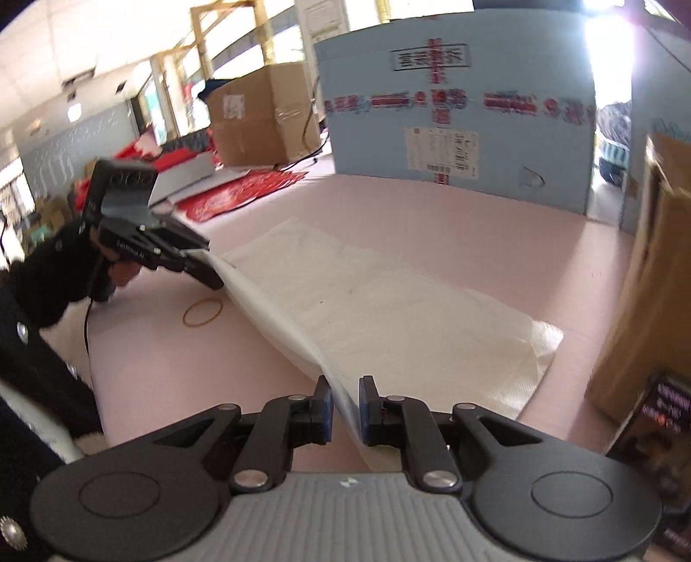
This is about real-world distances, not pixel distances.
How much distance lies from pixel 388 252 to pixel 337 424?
20.4 cm

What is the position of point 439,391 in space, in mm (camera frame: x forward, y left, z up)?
(188, -57, -52)

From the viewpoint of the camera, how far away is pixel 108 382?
0.23 meters

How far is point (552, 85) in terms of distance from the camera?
0.866ft

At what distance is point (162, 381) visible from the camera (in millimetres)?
224

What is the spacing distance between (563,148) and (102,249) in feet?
1.86

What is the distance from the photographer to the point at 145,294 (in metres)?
0.34

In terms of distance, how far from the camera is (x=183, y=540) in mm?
35

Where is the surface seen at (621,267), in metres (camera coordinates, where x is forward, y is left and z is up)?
(0.253, -0.296, 0.043)

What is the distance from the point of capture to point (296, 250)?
359mm

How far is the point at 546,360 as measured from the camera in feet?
0.62

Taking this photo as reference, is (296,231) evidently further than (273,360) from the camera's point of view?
Yes

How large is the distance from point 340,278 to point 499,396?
17.8 centimetres

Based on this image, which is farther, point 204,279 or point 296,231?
point 296,231

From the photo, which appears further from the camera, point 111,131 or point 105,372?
point 111,131

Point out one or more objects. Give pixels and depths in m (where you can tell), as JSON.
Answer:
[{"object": "pink table", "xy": [432, 225], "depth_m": 0.365}, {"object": "rubber band", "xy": [203, 311]}]

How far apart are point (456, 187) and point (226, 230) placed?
358 mm

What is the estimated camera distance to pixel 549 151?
0.32 meters
